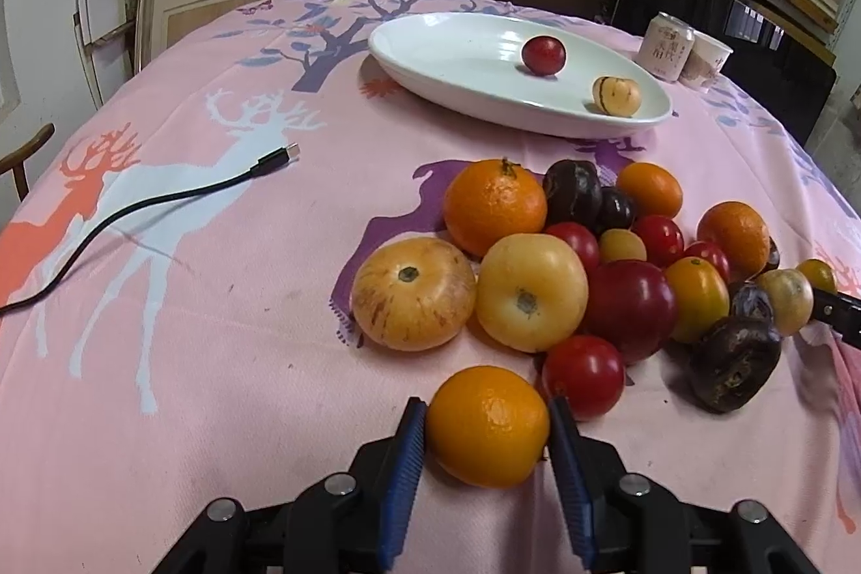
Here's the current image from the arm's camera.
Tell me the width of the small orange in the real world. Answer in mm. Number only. 36
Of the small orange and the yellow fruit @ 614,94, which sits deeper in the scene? yellow fruit
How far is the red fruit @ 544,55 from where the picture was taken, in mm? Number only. 292
